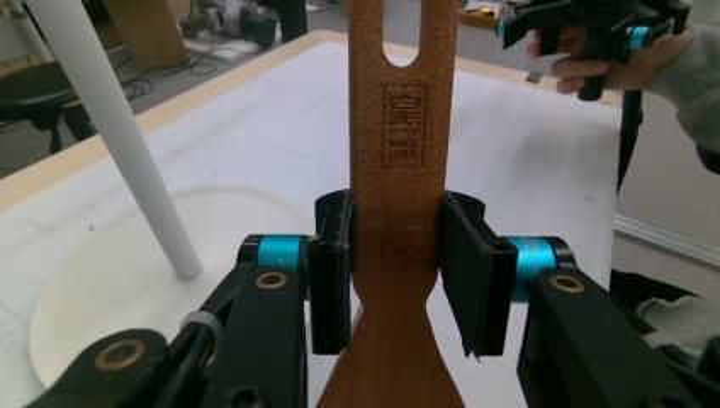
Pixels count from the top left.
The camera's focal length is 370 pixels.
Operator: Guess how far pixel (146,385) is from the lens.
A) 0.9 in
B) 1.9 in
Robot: B) 1.9 in
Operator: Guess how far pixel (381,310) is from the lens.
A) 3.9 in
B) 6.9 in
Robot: A) 3.9 in
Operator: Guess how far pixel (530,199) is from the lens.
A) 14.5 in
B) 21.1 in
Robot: A) 14.5 in
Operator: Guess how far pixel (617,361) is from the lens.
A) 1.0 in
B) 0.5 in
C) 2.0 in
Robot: C) 2.0 in
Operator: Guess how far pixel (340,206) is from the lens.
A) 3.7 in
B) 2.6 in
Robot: A) 3.7 in
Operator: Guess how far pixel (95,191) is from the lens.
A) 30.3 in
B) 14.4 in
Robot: B) 14.4 in
